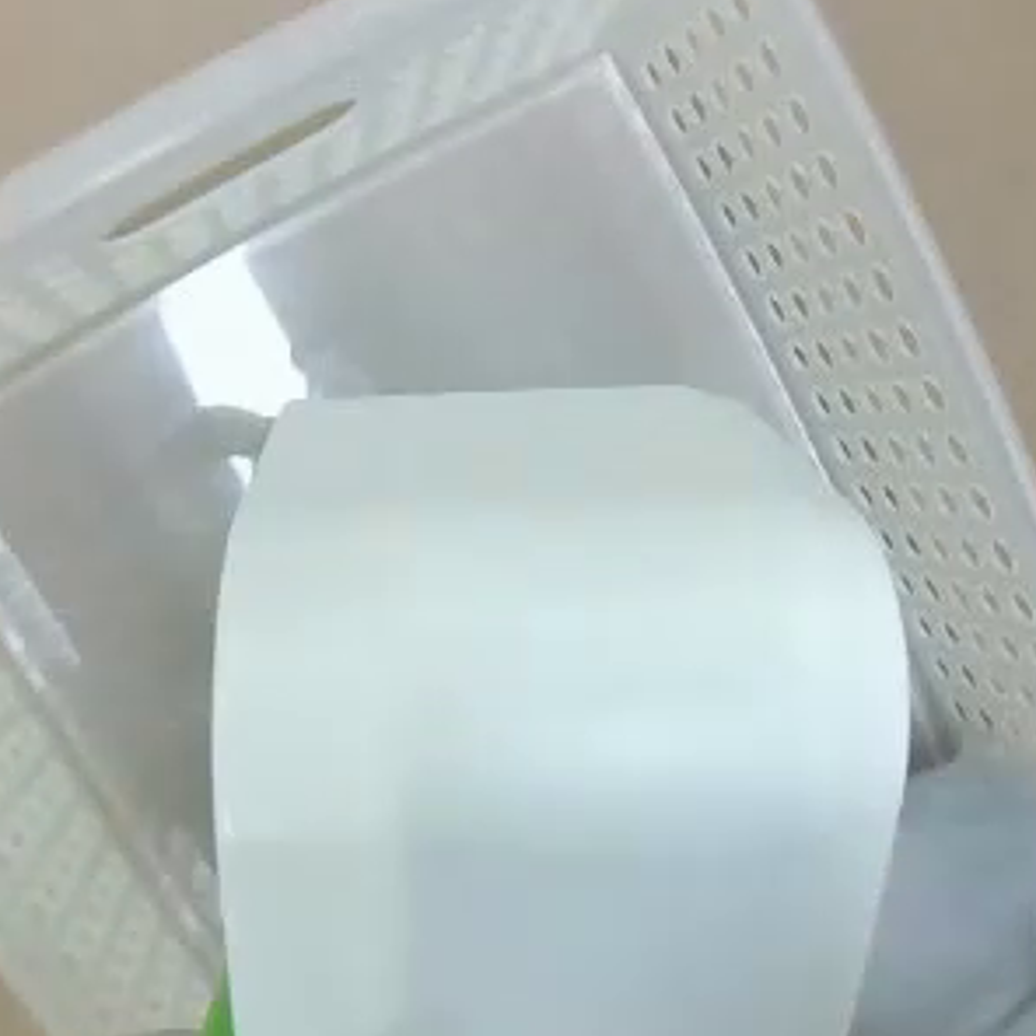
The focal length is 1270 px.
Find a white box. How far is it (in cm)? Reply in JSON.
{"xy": [558, 729], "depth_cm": 7.4}
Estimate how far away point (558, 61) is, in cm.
26.9
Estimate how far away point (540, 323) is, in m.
0.29
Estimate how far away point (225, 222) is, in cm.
25.9
